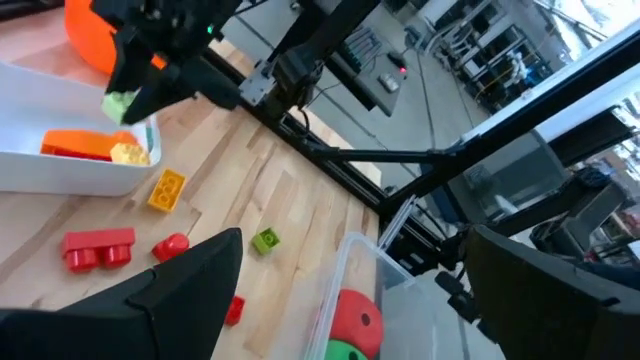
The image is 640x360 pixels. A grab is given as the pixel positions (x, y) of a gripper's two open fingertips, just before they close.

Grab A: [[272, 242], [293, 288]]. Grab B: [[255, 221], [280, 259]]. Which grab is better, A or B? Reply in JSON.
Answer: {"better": "B", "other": "finger_hits_object"}

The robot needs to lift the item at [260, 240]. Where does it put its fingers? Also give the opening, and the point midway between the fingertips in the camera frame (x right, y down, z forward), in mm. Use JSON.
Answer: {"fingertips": [[255, 229], [272, 256]], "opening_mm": 52, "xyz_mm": [-94, 96, 518]}

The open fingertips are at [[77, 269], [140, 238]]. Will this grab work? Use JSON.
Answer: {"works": false, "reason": "finger_hits_object"}

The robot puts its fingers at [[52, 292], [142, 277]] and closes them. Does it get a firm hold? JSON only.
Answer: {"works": false, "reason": "misses"}

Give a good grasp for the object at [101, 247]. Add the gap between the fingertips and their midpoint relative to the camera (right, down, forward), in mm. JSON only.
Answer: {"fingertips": [[49, 257], [137, 246]], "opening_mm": 81, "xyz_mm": [-250, 76, 356]}

